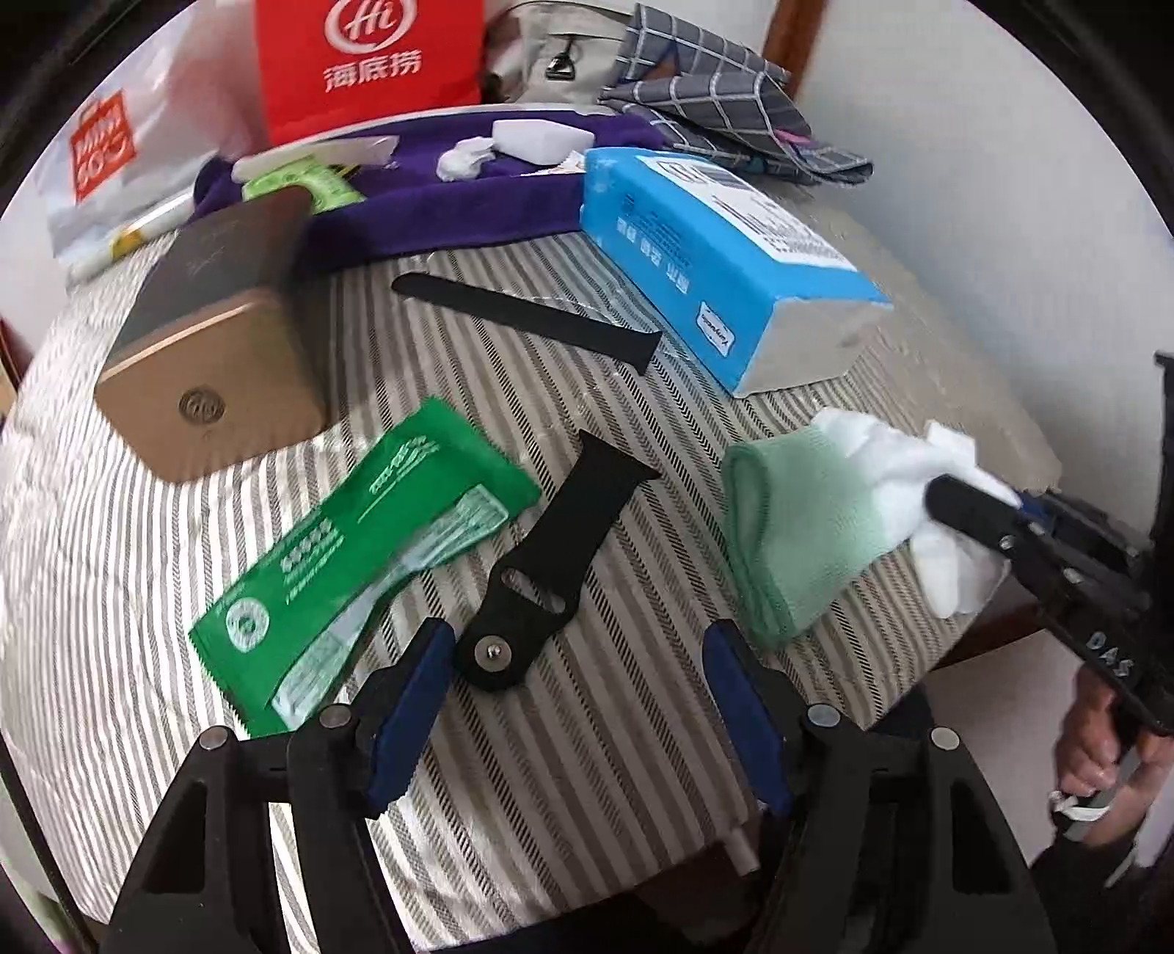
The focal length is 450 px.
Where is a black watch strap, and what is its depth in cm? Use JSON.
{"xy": [544, 566], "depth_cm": 13.8}
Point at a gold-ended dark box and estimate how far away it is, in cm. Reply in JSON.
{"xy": [213, 338], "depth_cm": 9.3}
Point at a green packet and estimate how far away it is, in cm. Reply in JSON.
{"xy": [353, 558], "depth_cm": 12.6}
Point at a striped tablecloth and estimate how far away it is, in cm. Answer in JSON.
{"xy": [588, 734], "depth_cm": 11.7}
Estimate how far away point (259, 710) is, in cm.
10.0
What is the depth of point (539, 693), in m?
0.120
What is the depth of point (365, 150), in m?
0.206
